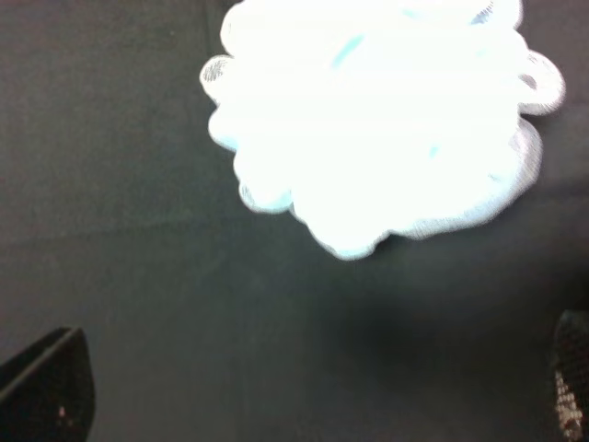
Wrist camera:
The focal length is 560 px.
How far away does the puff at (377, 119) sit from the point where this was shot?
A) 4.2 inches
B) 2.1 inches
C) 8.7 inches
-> C)
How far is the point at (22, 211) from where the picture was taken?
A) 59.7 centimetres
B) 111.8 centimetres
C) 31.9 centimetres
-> C)
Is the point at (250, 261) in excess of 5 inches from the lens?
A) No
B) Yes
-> B)
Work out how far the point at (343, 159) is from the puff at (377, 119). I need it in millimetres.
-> 21 millimetres
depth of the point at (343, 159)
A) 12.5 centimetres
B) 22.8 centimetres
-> B)
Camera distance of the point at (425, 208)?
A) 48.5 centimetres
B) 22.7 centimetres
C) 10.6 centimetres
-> B)
